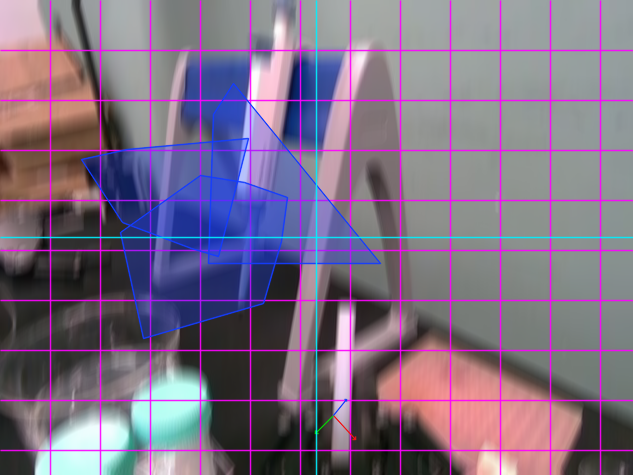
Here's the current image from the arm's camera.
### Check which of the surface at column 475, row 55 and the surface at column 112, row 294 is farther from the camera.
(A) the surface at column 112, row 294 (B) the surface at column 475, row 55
(B)

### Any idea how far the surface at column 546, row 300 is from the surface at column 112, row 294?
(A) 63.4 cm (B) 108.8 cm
(A)

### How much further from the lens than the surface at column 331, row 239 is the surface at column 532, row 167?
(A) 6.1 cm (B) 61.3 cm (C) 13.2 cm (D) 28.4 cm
(D)

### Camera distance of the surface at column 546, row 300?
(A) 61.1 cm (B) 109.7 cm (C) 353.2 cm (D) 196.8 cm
(A)

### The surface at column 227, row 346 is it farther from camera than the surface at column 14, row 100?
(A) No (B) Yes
(A)

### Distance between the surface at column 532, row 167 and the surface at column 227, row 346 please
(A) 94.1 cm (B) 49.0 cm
(B)

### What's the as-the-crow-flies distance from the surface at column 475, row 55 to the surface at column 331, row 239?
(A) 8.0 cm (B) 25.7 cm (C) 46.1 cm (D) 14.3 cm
(C)

